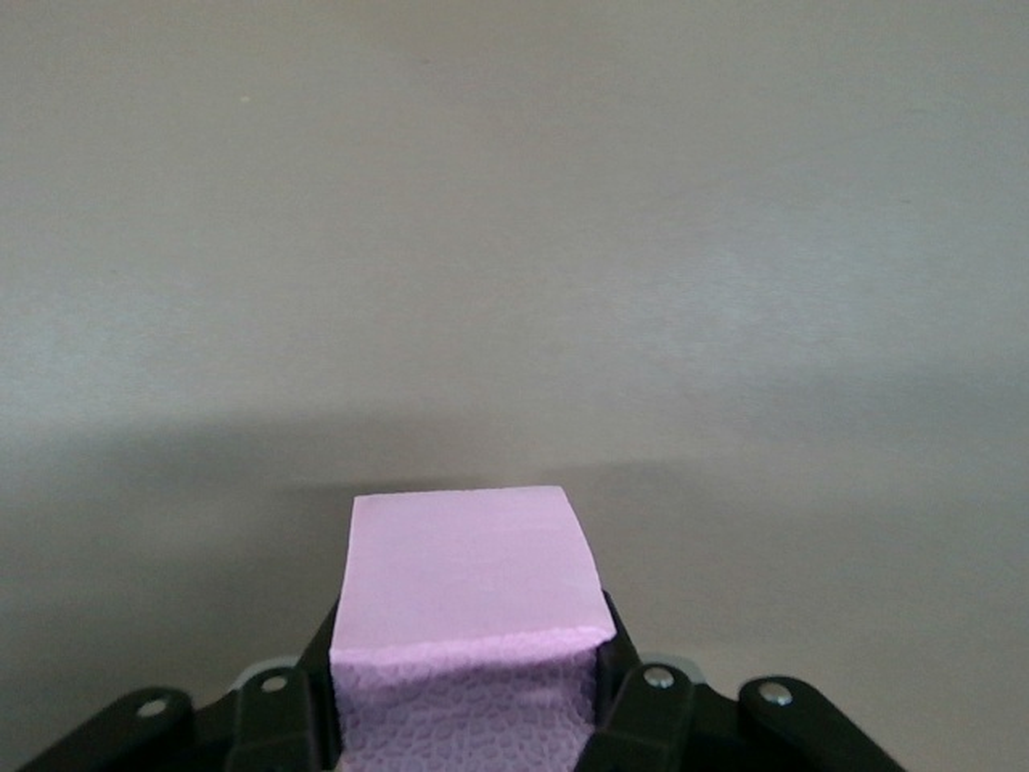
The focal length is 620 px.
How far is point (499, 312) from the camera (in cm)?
26.5
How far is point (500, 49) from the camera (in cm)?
26.0
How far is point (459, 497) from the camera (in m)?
0.176
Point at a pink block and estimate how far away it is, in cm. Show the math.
Position in the image: (473, 620)
Edge pixels: (335, 629), (613, 629)
Apparent size = 613 − 335 = 278 px
True size ≈ 5.7 cm
Depth = focal length × true size / apparent size = 620 × 5.7 / 278 = 12.7 cm
